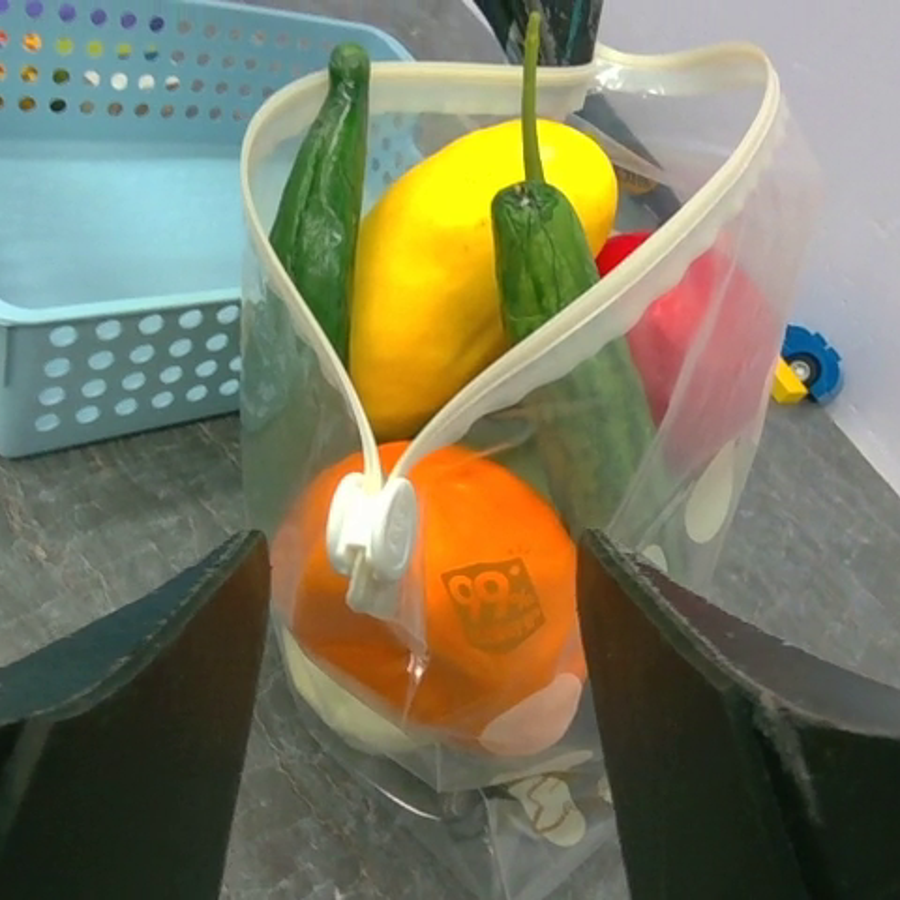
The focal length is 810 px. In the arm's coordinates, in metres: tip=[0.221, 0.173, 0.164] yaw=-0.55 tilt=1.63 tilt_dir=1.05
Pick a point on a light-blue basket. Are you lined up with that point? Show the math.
Light-blue basket: at (51, 113)
Going straight down, the gripper lands at: (352, 631)
Error right in the picture ≈ -0.145 m
Error up in the picture ≈ 0.311 m
Picture right, in the arm's axes = (cos(yaw), sin(yaw)) = (cos(-0.55), sin(-0.55)) = (0.853, -0.523)
Picture up, in the arm's axes = (-sin(yaw), cos(yaw)) = (0.523, 0.853)
Move = error right × picture right + error up × picture up = -0.145 × (0.853, -0.523) + 0.311 × (0.523, 0.853) = (0.039, 0.341) m
Target = tip + move = (0.221, 0.173) + (0.039, 0.341) = (0.260, 0.514) m
Distance to move = √(0.039² + 0.341²) = 0.343 m
Lined up (within 0.02 m)? 0.343 ≥ 0.02, so no
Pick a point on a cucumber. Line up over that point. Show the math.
Cucumber: at (310, 233)
Going straight down, the gripper lands at: (352, 631)
Error right in the picture ≈ -0.032 m
Error up in the picture ≈ 0.074 m
Picture right, in the arm's axes = (cos(yaw), sin(yaw)) = (cos(-0.55), sin(-0.55)) = (0.853, -0.523)
Picture up, in the arm's axes = (-sin(yaw), cos(yaw)) = (0.523, 0.853)
Move = error right × picture right + error up × picture up = -0.032 × (0.853, -0.523) + 0.074 × (0.523, 0.853) = (0.011, 0.080) m
Target = tip + move = (0.221, 0.173) + (0.011, 0.080) = (0.232, 0.253) m
Distance to move = √(0.011² + 0.080²) = 0.081 m
Lined up before the move (within 0.02 m)? 0.081 ≥ 0.02, so no
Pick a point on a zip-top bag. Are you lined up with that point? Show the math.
Zip-top bag: at (520, 439)
Going straight down, the gripper lands at: (352, 631)
Error right in the picture ≈ 0.018 m
Error up in the picture ≈ 0.026 m
Picture right, in the arm's axes = (cos(yaw), sin(yaw)) = (cos(-0.55), sin(-0.55)) = (0.853, -0.523)
Picture up, in the arm's axes = (-sin(yaw), cos(yaw)) = (0.523, 0.853)
Move = error right × picture right + error up × picture up = 0.018 × (0.853, -0.523) + 0.026 × (0.523, 0.853) = (0.029, 0.013) m
Target = tip + move = (0.221, 0.173) + (0.029, 0.013) = (0.250, 0.186) m
Distance to move = √(0.029² + 0.013²) = 0.032 m
Lined up (within 0.02 m)? 0.032 ≥ 0.02, so no
